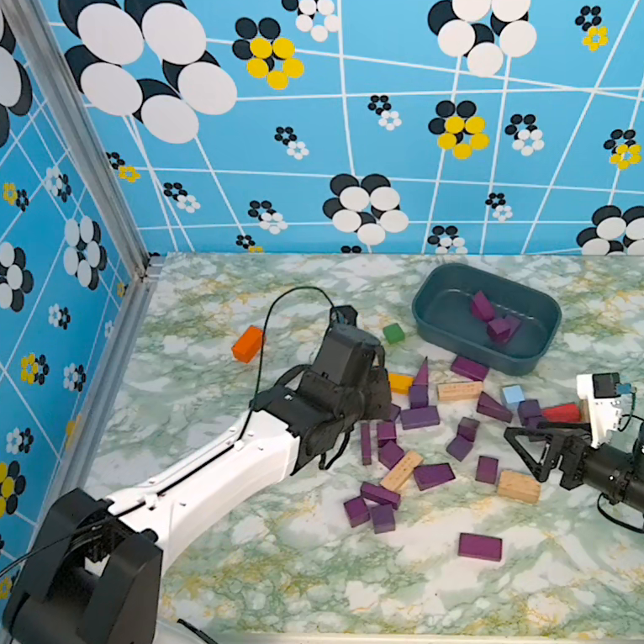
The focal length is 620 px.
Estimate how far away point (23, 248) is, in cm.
90.8
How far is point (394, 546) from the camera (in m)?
0.88
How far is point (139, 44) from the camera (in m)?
0.94
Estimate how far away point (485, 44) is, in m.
0.94
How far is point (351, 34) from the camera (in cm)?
93.5
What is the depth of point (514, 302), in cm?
113.3
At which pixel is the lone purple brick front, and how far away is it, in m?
(487, 547), 0.869 m
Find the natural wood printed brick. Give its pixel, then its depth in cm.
(450, 392), 102.5 cm
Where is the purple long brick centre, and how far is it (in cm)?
(428, 477), 92.5 cm
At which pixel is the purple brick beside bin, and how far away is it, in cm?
(464, 367), 106.3 cm
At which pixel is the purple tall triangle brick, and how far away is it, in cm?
(419, 401), 100.8 cm
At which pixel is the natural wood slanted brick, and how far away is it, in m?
(394, 483), 0.926 m
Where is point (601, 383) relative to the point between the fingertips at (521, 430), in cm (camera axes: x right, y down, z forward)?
8.2, -7.1, -8.0
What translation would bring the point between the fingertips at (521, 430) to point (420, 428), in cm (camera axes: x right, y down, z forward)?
-13.0, 2.7, 16.3
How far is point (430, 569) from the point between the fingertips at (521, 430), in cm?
23.3
